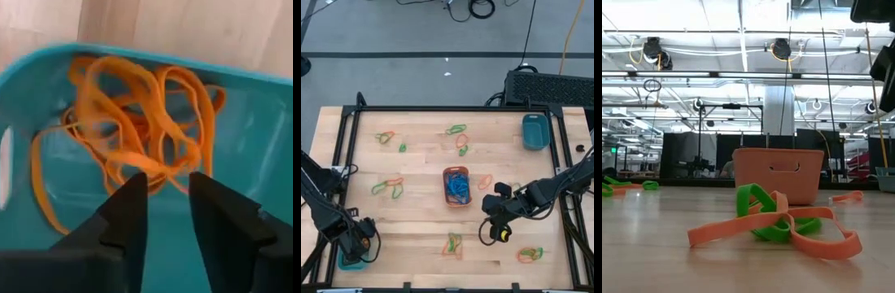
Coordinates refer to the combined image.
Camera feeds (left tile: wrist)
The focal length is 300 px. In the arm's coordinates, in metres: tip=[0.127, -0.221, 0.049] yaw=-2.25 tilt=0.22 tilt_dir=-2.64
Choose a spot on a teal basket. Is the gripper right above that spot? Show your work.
Teal basket: pixel (283, 134)
Going straight down, the gripper lands at: (144, 144)
Gap right in the image ≈ 0.083 m
Gap up in the image ≈ -0.005 m (measured in the arm's xy plane; from this camera angle, the point appears above the landing spot)
Image right, in the arm's axes = (cos(yaw), sin(yaw)) = (cos(-2.25), sin(-2.25)) = (-0.628, -0.778)
Image up, in the arm's axes = (-sin(yaw), cos(yaw)) = (0.778, -0.628)
Move = gap right × image right + gap up × image up = 0.083 × (-0.628, -0.778) + (-0.005) × (0.778, -0.628) = (-0.056, -0.061) m
Target = tip + move = (0.127, -0.221) + (-0.056, -0.061) = (0.071, -0.282) m
Length of the move = √((-0.056)² + (-0.061)²) = 0.083 m
Lined up (within 0.02 m)? 0.083 ≥ 0.02, so no
